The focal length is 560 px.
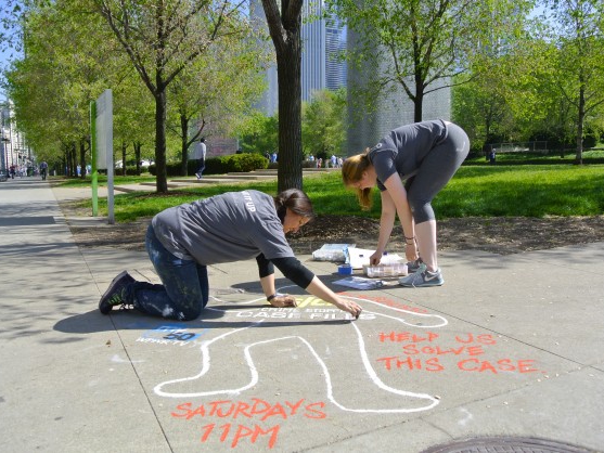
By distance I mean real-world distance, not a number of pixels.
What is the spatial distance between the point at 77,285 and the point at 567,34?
999 inches

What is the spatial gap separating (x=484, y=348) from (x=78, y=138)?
120ft

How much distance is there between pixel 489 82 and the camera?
65.2 feet

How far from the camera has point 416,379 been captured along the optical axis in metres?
2.98

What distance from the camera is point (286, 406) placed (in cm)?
269

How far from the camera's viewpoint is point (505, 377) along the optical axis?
2.98 meters

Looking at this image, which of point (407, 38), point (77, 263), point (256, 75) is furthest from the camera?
point (256, 75)

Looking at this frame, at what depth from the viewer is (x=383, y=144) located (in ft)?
15.5

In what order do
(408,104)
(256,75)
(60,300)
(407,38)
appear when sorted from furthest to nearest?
(256,75)
(408,104)
(407,38)
(60,300)

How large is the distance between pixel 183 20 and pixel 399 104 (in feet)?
55.8

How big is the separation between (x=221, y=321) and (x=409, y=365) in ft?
4.98

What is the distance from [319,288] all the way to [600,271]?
327cm

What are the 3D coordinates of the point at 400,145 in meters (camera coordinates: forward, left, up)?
(4.82, -0.85, 0.70)

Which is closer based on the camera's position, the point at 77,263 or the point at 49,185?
the point at 77,263

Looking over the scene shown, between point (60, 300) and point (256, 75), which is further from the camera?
point (256, 75)

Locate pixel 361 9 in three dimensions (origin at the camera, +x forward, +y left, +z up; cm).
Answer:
(2056, -220, 803)

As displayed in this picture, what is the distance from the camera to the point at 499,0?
18526 mm

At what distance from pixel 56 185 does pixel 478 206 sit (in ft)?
91.2

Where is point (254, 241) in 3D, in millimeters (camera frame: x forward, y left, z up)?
(3696, 317, -97)

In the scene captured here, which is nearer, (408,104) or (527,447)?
(527,447)

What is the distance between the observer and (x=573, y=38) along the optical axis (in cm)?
2380

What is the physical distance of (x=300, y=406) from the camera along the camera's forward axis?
8.81 ft

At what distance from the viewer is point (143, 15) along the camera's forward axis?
15.1 metres
